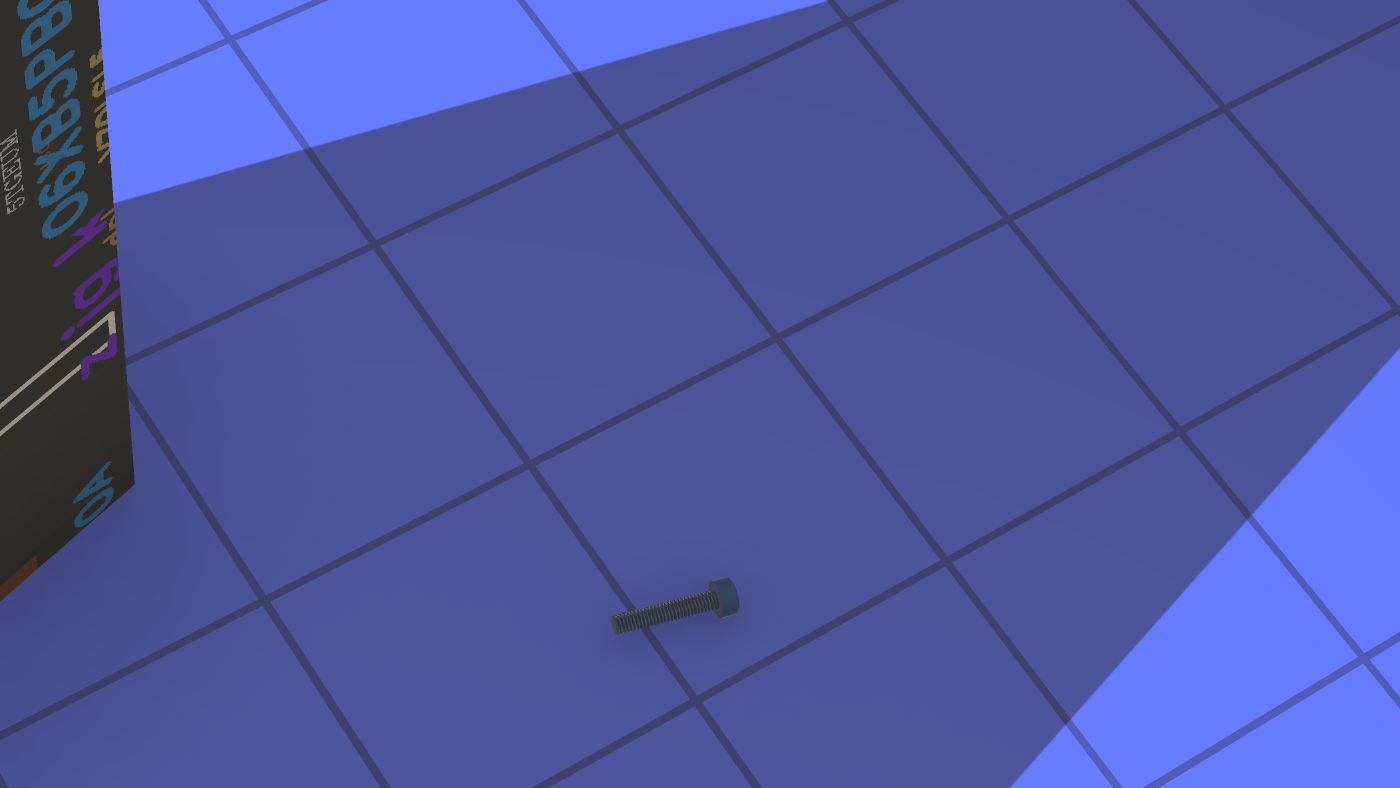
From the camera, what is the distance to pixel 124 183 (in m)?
0.49

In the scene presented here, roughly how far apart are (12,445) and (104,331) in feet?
0.06

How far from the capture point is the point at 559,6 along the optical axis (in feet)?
1.71

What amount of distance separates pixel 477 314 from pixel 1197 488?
0.11 metres

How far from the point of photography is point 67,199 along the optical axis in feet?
1.29

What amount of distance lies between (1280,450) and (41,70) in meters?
0.21

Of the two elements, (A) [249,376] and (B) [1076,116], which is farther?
(B) [1076,116]

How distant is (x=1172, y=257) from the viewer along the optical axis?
0.51m

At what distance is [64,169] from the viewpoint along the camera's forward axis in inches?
15.22

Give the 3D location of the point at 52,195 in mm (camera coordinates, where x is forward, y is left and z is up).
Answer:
(388, 79, 24)

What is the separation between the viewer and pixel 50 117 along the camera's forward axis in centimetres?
37.6

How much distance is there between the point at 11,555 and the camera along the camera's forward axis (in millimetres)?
445

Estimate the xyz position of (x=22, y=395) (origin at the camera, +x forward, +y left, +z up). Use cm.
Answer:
(41.6, 8.9, 0.0)

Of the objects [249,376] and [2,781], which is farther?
[249,376]

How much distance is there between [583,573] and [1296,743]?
10.7 centimetres

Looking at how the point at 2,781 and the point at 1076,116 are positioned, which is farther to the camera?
the point at 1076,116

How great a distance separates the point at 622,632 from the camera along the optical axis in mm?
459
